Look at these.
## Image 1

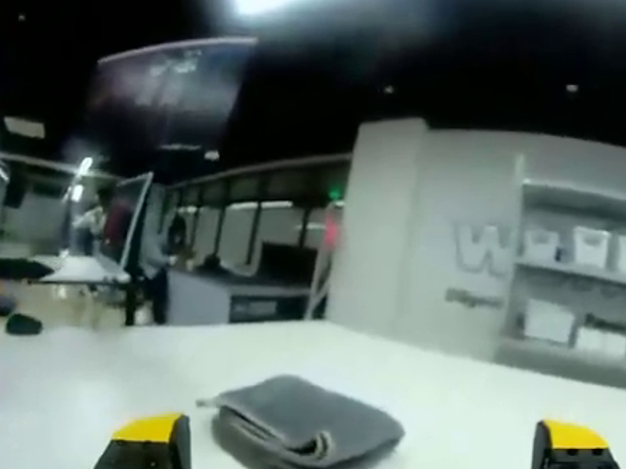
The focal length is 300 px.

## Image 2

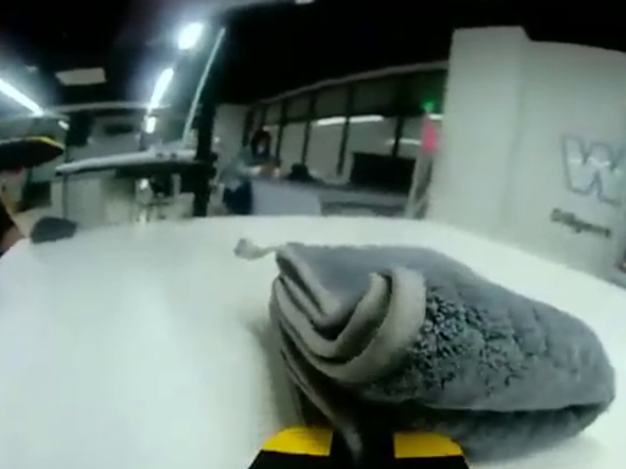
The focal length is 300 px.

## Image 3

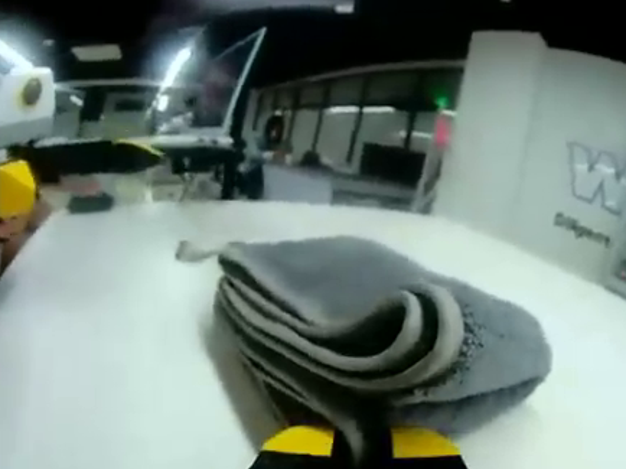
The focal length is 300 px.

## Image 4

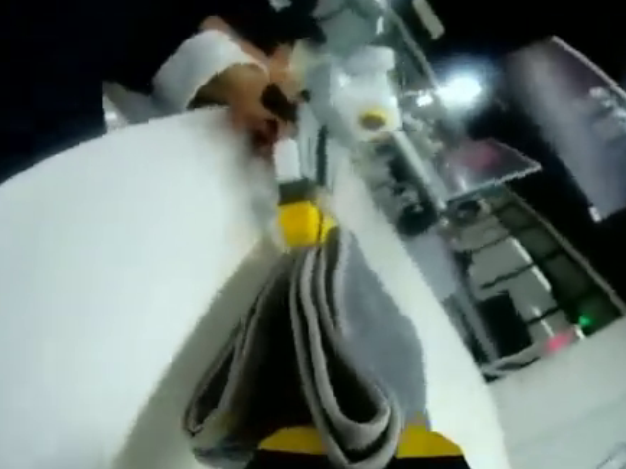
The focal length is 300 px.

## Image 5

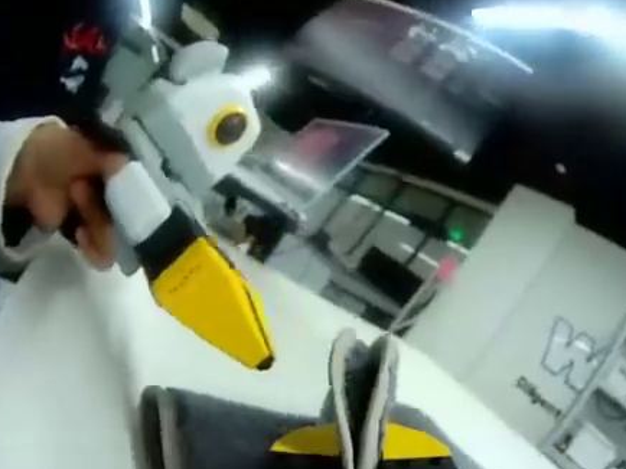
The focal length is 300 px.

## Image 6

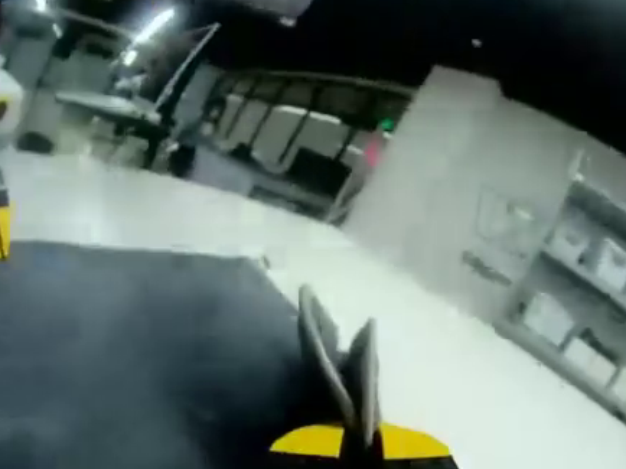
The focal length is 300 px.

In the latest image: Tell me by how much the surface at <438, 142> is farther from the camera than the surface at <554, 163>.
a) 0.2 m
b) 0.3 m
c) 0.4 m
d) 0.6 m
d) 0.6 m
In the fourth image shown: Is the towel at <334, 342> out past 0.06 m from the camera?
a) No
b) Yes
b) Yes
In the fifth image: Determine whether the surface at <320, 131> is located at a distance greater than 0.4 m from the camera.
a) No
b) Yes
b) Yes
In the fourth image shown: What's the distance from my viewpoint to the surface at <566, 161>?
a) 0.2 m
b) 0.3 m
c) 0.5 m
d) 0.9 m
c) 0.5 m
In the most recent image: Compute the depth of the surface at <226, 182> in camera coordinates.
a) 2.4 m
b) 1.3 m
a) 2.4 m
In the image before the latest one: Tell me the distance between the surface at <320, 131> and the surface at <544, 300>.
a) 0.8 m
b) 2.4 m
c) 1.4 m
b) 2.4 m
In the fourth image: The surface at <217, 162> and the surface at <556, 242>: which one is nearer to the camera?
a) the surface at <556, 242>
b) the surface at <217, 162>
b) the surface at <217, 162>
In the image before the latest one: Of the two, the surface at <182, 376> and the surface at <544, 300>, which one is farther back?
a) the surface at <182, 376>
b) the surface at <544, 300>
b) the surface at <544, 300>
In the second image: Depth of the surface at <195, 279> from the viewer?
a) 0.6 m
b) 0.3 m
b) 0.3 m
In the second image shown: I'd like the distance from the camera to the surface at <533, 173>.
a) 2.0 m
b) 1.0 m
a) 2.0 m
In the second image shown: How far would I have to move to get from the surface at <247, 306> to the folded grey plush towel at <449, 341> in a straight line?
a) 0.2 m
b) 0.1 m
a) 0.2 m
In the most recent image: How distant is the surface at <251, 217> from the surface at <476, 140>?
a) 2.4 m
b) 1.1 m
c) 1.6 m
a) 2.4 m
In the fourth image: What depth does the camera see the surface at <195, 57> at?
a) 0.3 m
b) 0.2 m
a) 0.3 m
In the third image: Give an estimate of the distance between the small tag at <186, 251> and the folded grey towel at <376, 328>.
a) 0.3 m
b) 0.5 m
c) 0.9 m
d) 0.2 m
a) 0.3 m
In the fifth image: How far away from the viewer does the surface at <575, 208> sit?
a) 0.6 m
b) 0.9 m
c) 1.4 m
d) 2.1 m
d) 2.1 m
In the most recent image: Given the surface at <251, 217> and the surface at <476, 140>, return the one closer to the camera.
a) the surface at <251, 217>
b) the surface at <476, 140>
a) the surface at <251, 217>
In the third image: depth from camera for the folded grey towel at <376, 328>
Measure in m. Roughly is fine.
0.1 m
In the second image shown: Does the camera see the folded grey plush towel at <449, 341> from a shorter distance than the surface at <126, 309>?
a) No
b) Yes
b) Yes
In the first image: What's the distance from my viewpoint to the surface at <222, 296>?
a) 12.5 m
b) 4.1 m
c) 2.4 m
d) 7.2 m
c) 2.4 m
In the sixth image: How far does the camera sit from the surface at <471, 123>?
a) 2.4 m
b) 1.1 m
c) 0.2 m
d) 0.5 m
a) 2.4 m
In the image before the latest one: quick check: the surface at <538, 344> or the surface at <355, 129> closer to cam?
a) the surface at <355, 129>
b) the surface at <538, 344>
a) the surface at <355, 129>
